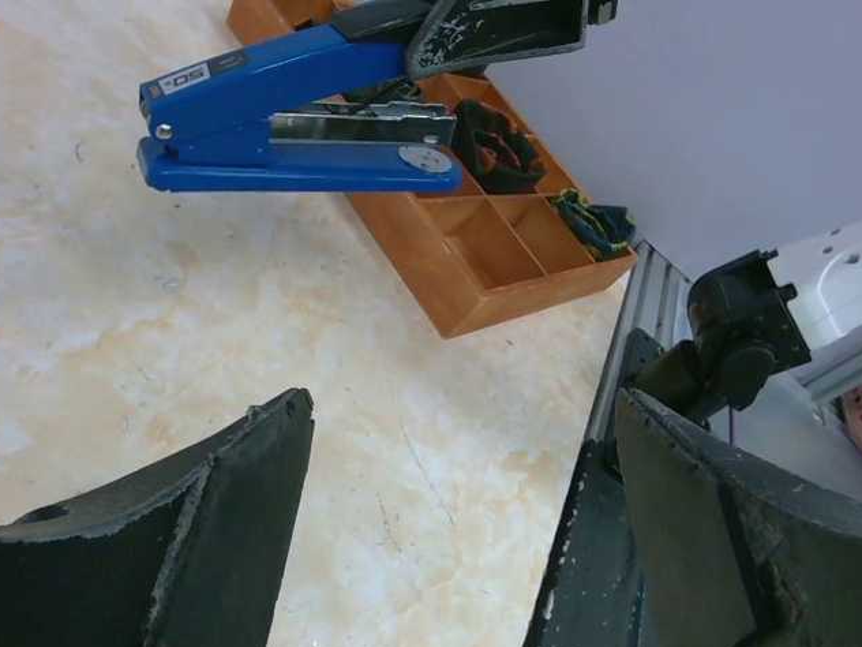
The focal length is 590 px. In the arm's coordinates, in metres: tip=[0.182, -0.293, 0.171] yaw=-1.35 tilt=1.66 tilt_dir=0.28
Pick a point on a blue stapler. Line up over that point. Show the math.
Blue stapler: pixel (248, 135)
Spot straight below the gripper: (262, 613)
Gap right in the picture: about -0.079 m
Gap up in the picture: about 0.136 m
Picture right, in the arm's axes = (cos(yaw), sin(yaw)) = (cos(-1.35), sin(-1.35)) = (0.219, -0.976)
Picture up, in the arm's axes = (-sin(yaw), cos(yaw)) = (0.976, 0.219)
Move = gap right * picture right + gap up * picture up = -0.079 * (0.219, -0.976) + 0.136 * (0.976, 0.219) = (0.115, 0.107) m
New position = tip + move = (0.182, -0.293) + (0.115, 0.107) = (0.297, -0.186) m
Length of the move = sqrt(0.115^2 + 0.107^2) = 0.157 m
Already lined up (within 0.02 m)? 0.157 >= 0.02, so no
